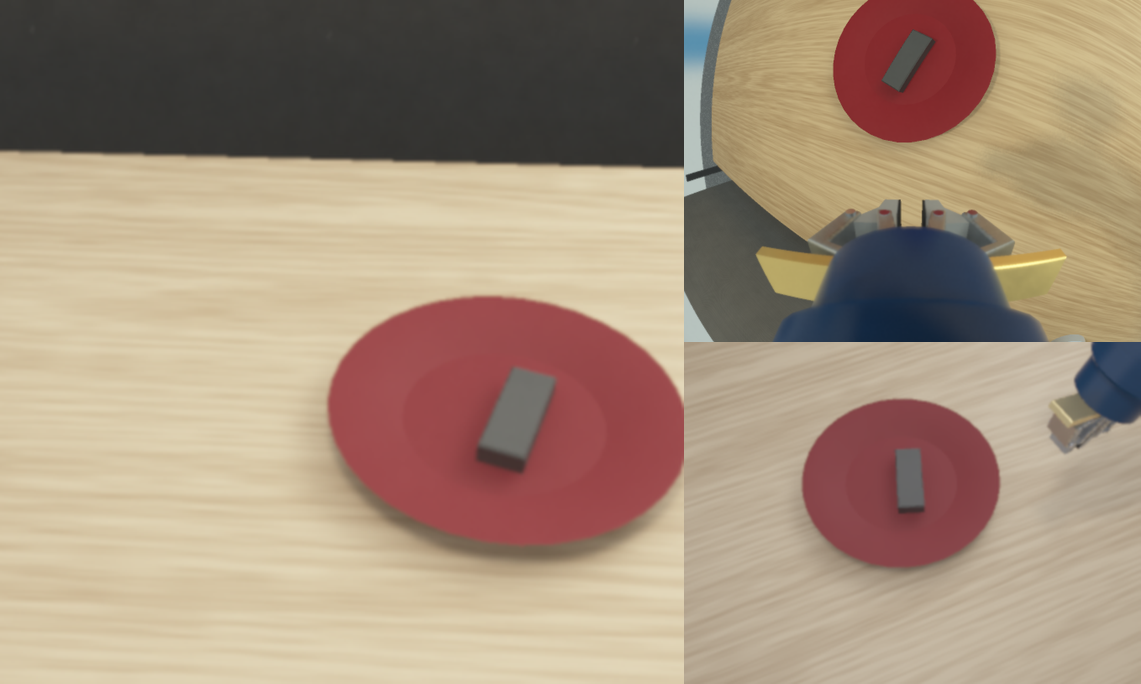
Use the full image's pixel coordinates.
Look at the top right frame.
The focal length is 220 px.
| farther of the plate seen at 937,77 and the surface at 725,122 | The surface at 725,122 |
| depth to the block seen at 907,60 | 23.9 centimeters |
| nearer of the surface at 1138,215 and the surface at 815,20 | The surface at 1138,215 |
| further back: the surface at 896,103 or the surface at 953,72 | The surface at 896,103 |
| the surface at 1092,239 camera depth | 21.1 centimeters |
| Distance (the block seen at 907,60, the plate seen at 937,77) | 4.2 centimeters |
